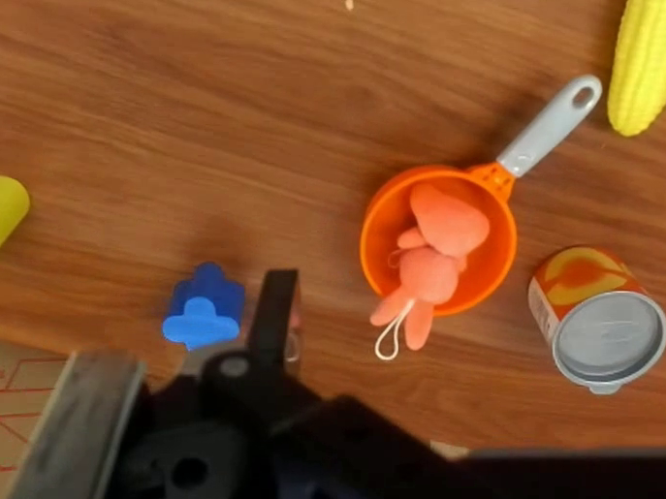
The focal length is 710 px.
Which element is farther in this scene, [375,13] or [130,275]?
[130,275]

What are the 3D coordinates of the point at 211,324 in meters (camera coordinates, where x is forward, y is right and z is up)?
(0.405, -0.068, -0.042)

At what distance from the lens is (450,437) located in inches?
19.40

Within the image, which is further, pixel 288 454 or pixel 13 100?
pixel 13 100

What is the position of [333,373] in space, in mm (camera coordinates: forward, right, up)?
(470, 0, -81)

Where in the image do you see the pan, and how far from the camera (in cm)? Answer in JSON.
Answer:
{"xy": [488, 276], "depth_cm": 40.1}

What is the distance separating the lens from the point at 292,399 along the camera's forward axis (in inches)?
4.20

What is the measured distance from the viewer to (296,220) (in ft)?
1.38

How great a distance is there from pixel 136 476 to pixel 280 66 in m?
0.30

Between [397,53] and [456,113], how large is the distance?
4.7cm

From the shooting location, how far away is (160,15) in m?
0.36

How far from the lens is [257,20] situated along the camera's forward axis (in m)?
0.36

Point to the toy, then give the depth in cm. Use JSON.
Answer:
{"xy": [428, 273], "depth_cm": 38.3}

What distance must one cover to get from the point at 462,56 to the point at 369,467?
32.1 cm

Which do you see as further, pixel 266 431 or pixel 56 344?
pixel 56 344

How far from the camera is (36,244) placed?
0.43m

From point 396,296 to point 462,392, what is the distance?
0.12 meters

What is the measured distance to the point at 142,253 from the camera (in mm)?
431

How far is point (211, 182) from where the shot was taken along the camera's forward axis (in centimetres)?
40.9
